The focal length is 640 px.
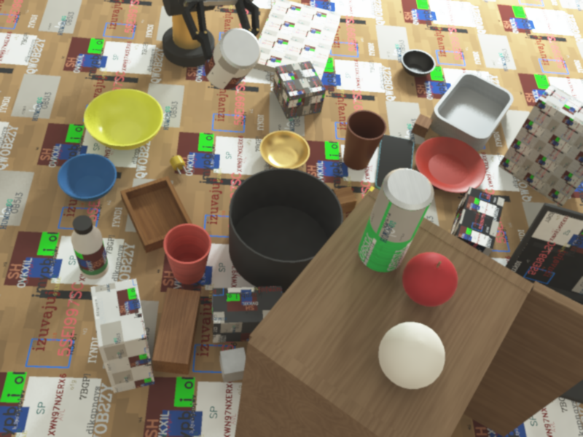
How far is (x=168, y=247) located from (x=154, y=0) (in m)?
0.76

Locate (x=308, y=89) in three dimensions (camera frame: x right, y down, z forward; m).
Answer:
(0.036, -0.274, 1.353)

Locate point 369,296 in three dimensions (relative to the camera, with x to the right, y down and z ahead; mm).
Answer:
(89, 88, 723)

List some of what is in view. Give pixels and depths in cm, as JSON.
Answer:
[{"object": "pot", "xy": [280, 225], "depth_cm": 122.8}, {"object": "phone", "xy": [393, 156], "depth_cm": 135.5}, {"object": "bottle", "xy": [89, 248], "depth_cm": 104.3}, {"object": "bowl", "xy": [87, 177], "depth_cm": 124.0}]

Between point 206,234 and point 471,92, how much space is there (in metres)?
0.77

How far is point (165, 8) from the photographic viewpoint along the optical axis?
1357 mm

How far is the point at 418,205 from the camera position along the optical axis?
635mm

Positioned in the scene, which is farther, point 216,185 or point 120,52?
point 120,52

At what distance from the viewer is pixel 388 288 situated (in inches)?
28.79

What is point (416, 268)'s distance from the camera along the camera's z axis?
2.272 feet

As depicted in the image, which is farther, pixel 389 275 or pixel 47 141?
pixel 47 141

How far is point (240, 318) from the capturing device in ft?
3.38

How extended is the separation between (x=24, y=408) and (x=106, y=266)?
26.3 centimetres

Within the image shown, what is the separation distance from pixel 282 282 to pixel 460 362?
47.3 cm

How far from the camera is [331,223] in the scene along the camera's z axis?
1.19 meters

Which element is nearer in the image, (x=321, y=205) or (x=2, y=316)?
(x=2, y=316)

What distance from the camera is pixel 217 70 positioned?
112.5 centimetres

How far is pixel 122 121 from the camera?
1330mm
